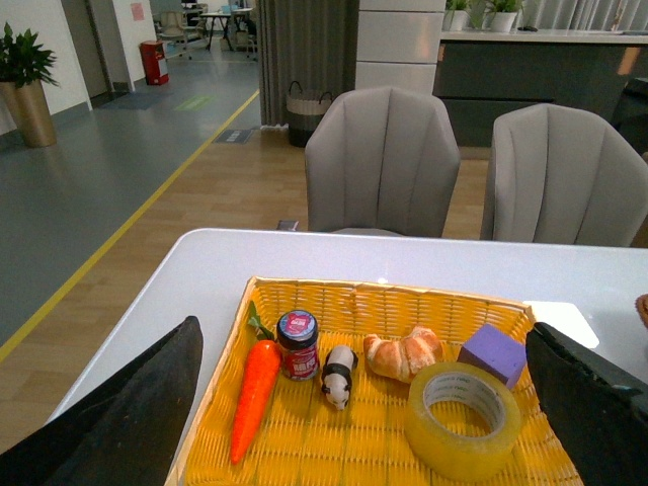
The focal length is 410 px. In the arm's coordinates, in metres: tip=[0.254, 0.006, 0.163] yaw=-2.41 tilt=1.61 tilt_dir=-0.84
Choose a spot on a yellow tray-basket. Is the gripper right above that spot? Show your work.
Yellow tray-basket: at (311, 444)
Where the gripper would land: below the picture
Offset right in the picture ≈ -0.011 m
Offset up in the picture ≈ 0.198 m
Picture right, in the arm's axes = (cos(yaw), sin(yaw)) = (cos(-2.41), sin(-2.41)) = (-0.744, -0.668)
Picture up, in the arm's axes = (-sin(yaw), cos(yaw)) = (0.668, -0.744)
Move = offset right × picture right + offset up × picture up = -0.011 × (-0.744, -0.668) + 0.198 × (0.668, -0.744) = (0.140, -0.140) m
Target = tip + move = (0.254, 0.006) + (0.140, -0.140) = (0.394, -0.134) m
Distance to move = √(0.140² + (-0.140)²) = 0.198 m
Lined up (within 0.02 m)? 0.198 ≥ 0.02, so no
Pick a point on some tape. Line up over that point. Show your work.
Tape: at (462, 458)
Where the gripper would land: below the picture
Offset right in the picture ≈ 0.130 m
Offset up in the picture ≈ 0.159 m
Picture right, in the arm's axes = (cos(yaw), sin(yaw)) = (cos(-2.41), sin(-2.41)) = (-0.744, -0.668)
Picture up, in the arm's axes = (-sin(yaw), cos(yaw)) = (0.668, -0.744)
Move = offset right × picture right + offset up × picture up = 0.130 × (-0.744, -0.668) + 0.159 × (0.668, -0.744) = (0.009, -0.205) m
Target = tip + move = (0.254, 0.006) + (0.009, -0.205) = (0.263, -0.199) m
Distance to move = √(0.009² + (-0.205)²) = 0.205 m
Lined up to begin with (within 0.02 m)? 0.205 ≥ 0.02, so no
